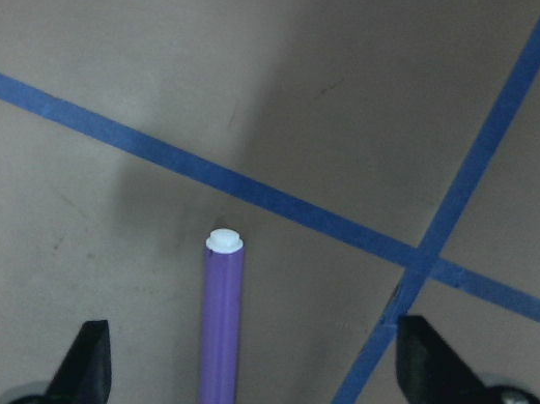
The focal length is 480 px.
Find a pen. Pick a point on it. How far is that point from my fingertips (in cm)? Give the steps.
Where the fingertips would meet: pixel (250, 329), depth ≈ 16.0 cm
Pen: pixel (221, 322), depth ≈ 20.5 cm
Forward = object depth - fingertip depth = 20.5 - 16.0 = 4.5 cm
Right of the fingertips ≈ -0.9 cm
Down from the fingertips ≈ 1.3 cm
Total distance = √(forward² + right² + down²) = √(4.5² + (-0.9)² + 1.3²) = 4.8 cm
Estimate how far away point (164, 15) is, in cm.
18.9
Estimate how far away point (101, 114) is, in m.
0.197
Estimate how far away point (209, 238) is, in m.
0.200
